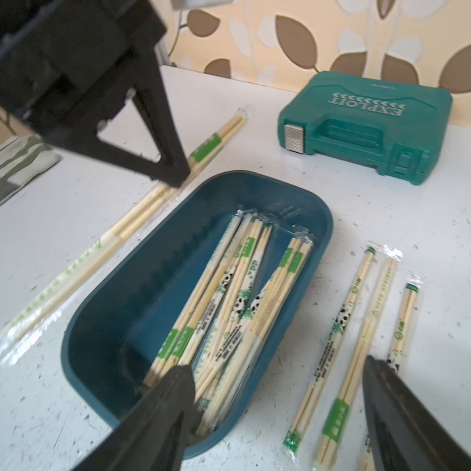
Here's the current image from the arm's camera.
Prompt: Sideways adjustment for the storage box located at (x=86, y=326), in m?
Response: left: 0.163

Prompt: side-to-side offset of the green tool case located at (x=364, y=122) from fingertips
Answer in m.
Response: right: 0.136

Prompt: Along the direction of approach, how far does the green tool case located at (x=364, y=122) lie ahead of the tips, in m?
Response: 0.366

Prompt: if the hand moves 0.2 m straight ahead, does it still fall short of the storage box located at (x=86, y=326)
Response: no

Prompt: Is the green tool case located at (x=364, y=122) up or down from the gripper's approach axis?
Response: up

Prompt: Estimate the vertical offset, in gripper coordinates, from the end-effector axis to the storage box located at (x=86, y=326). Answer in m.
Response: down: 0.082

